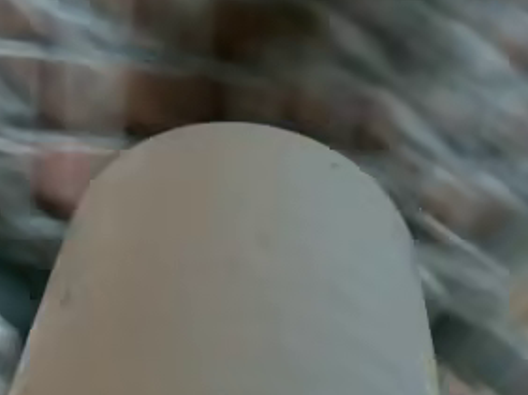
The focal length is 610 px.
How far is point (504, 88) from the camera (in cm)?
33.2
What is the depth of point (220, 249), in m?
0.085
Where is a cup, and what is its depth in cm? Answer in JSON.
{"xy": [229, 347], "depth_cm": 7.5}
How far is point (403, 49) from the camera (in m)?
0.312
